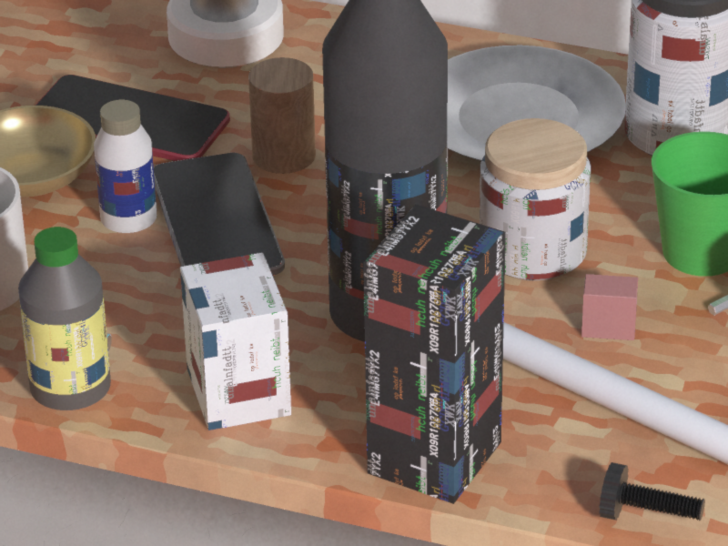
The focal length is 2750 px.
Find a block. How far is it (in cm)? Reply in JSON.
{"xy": [610, 307], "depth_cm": 201.6}
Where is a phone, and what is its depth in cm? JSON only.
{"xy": [215, 210], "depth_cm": 215.6}
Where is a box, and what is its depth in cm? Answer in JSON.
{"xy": [236, 340], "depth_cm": 191.6}
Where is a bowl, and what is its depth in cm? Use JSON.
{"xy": [44, 147], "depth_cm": 223.2}
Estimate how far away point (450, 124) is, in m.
2.246
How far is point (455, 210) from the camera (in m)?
2.165
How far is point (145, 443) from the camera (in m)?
1.949
